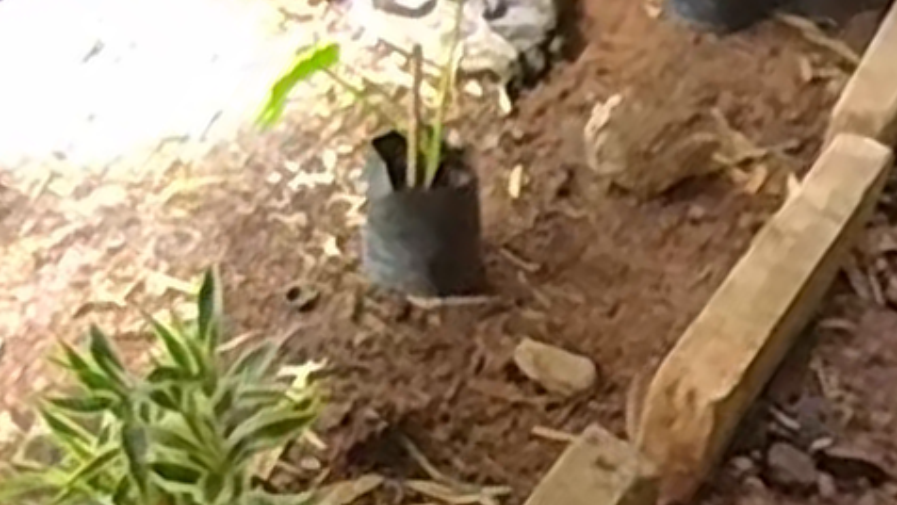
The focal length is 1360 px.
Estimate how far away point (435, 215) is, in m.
1.64
